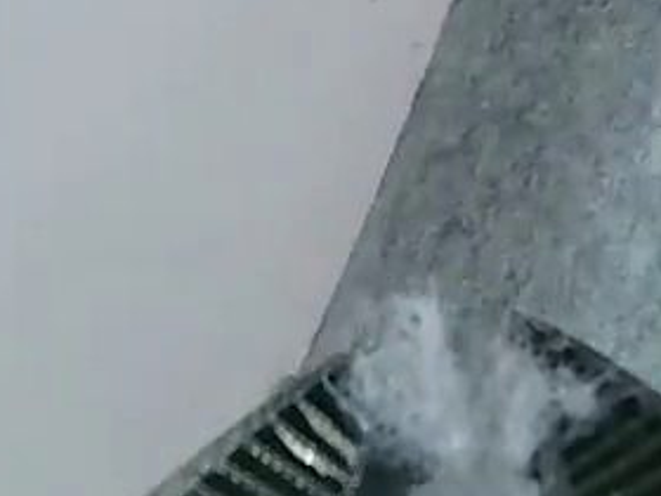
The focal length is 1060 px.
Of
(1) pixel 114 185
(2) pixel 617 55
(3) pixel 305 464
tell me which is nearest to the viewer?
(3) pixel 305 464

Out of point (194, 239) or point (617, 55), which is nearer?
point (617, 55)

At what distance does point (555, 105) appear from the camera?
23.1cm

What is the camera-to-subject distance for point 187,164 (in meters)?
0.290

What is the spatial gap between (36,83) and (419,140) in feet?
0.324

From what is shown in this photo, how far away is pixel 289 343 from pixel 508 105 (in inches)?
3.88

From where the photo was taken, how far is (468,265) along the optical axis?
238 millimetres

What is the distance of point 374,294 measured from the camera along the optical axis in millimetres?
277

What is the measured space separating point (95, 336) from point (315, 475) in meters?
0.197

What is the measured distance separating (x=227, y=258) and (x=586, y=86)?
0.387 feet

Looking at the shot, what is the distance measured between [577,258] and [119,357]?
140 mm

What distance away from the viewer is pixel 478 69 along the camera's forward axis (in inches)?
10.85

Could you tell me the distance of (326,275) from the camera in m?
0.308

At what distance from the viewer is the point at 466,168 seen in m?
0.258

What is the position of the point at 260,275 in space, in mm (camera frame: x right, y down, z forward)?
(-19, 7, 301)

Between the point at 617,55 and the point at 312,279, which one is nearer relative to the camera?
the point at 617,55

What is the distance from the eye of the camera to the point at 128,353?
293 millimetres

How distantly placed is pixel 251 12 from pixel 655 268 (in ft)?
0.499

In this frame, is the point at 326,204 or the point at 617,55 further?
the point at 326,204

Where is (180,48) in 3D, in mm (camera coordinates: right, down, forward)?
(-39, -53, 286)

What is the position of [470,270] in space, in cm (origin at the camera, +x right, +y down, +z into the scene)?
(3.1, 0.5, 23.6)

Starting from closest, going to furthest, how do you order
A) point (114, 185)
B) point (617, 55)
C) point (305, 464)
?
point (305, 464)
point (617, 55)
point (114, 185)

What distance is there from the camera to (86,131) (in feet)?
0.922
